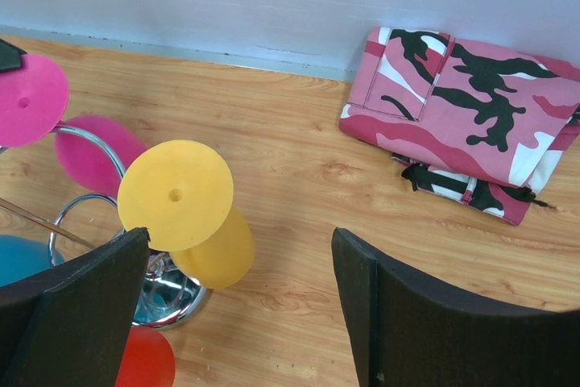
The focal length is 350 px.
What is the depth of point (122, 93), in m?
0.557
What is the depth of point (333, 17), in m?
0.478
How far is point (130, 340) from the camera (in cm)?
28.4
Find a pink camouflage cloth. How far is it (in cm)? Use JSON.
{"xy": [478, 109], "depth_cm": 40.9}
